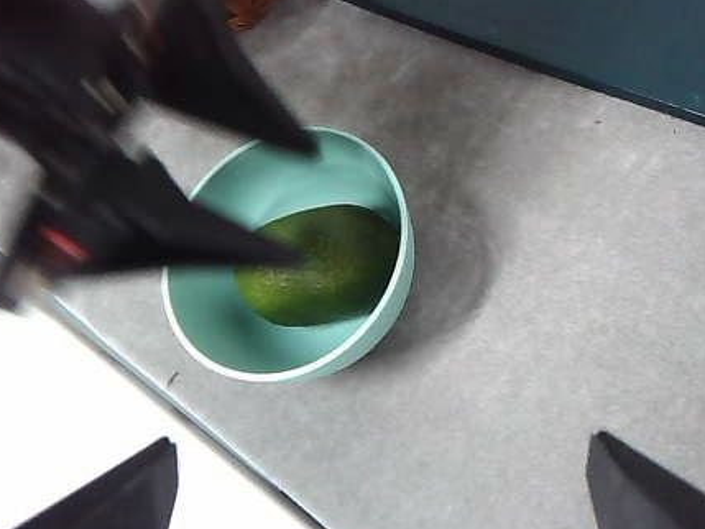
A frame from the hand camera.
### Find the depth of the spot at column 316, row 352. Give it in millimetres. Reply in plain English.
The spot at column 316, row 352 lies at roughly 351 millimetres from the camera.

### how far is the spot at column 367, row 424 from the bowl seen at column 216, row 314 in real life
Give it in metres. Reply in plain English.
The distance from the bowl seen at column 216, row 314 to the spot at column 367, row 424 is 0.088 metres.

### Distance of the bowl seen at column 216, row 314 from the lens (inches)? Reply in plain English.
The bowl seen at column 216, row 314 lies at roughly 13.9 inches from the camera.

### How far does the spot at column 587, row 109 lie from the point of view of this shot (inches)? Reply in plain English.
From where the picture was taken, the spot at column 587, row 109 is about 13.8 inches away.

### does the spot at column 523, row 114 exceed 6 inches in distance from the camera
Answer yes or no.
yes

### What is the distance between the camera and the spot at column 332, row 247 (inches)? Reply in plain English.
The spot at column 332, row 247 sits 12.9 inches from the camera.

